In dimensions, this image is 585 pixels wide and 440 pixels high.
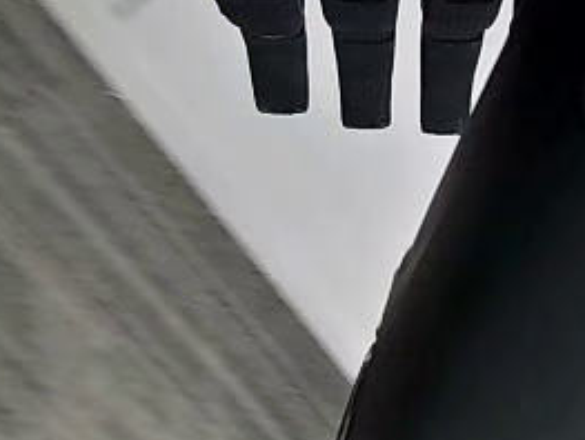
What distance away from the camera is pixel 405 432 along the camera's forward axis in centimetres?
7.0

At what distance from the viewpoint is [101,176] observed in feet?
2.193

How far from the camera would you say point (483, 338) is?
59 millimetres

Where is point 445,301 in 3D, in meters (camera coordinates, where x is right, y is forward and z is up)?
(0.015, 0.062, -0.008)

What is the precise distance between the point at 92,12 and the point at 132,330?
0.296 meters

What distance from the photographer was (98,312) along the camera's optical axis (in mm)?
667

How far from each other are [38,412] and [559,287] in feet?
2.145

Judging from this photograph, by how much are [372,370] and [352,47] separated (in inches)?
3.48

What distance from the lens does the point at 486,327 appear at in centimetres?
5.9

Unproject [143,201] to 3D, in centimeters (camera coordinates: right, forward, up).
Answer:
(-14.2, 68.7, 2.1)

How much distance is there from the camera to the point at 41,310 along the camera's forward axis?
0.643 metres

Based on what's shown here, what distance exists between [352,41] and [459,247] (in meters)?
0.092

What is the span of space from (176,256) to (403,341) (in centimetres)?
64.3

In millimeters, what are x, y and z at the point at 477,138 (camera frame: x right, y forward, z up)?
(17, 58, 7)

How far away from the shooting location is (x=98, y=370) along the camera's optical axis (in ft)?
2.184

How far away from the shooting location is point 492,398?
6.1 cm

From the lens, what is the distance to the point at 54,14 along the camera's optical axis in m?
0.648
